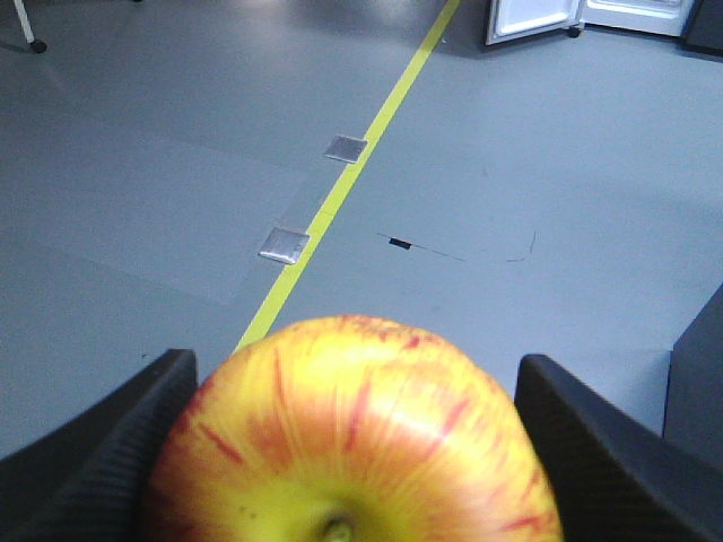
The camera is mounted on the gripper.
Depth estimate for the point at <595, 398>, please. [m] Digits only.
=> 0.11
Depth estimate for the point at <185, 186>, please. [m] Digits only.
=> 1.79
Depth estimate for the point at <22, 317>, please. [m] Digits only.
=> 1.52
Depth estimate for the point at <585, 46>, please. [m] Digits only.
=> 2.10
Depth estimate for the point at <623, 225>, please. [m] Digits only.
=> 1.56
